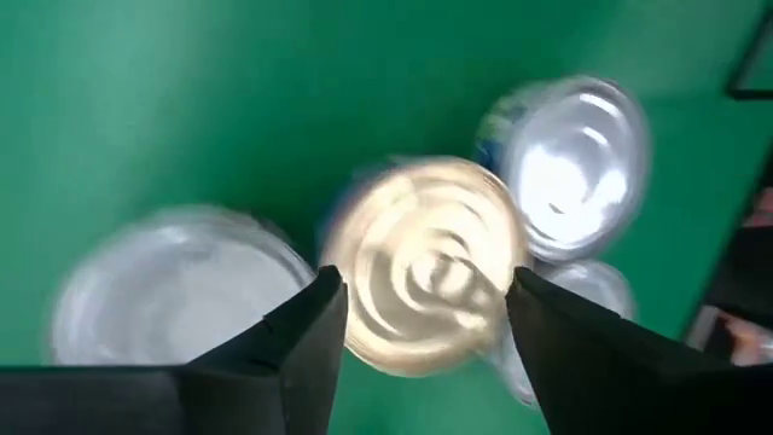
(1) What depth would a depth sensor at the camera report for the gold-topped can @ (422,261)? (in inches) Don't use digits.
Solution: Five inches
